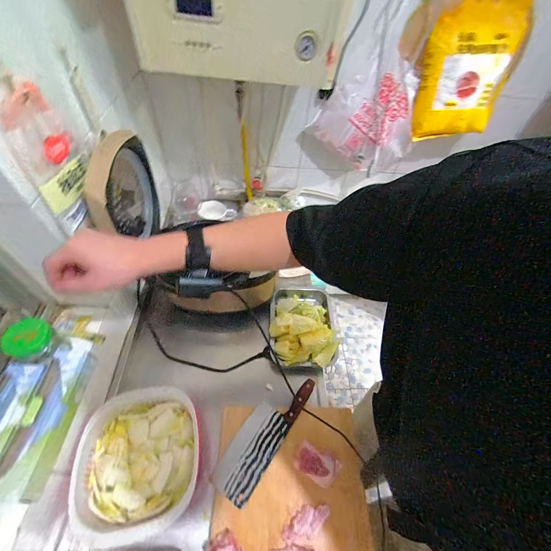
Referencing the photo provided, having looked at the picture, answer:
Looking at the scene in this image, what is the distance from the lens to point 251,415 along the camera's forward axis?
2.221ft

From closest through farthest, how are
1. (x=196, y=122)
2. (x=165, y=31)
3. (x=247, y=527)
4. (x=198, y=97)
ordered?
1. (x=165, y=31)
2. (x=247, y=527)
3. (x=198, y=97)
4. (x=196, y=122)

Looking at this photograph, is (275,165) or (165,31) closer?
(165,31)

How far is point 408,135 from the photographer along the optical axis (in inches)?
38.32

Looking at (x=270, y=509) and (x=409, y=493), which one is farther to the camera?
(x=270, y=509)

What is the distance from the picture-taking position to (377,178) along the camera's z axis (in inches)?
47.97

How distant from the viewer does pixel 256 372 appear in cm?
97.7

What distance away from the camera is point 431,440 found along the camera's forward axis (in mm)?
461

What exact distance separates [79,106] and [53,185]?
0.678ft

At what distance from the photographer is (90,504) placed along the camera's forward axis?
524mm

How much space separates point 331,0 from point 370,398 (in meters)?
0.858

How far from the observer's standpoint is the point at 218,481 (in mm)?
588

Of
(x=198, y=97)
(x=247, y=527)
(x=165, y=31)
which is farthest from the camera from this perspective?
(x=198, y=97)

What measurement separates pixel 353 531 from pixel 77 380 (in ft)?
2.083

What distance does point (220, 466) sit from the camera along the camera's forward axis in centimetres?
60.3

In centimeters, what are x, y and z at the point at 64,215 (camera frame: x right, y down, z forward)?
(-35.7, -10.1, 46.0)

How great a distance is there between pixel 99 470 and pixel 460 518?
0.653 meters

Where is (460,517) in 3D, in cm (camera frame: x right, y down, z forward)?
(27.5, 36.1, 40.6)

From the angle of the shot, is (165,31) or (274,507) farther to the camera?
(274,507)

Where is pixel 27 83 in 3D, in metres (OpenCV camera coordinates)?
(-0.365, -0.283, 0.401)

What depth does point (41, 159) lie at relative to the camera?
41.7 centimetres

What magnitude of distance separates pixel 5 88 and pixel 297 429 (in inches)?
31.50

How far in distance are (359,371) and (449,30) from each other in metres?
1.586
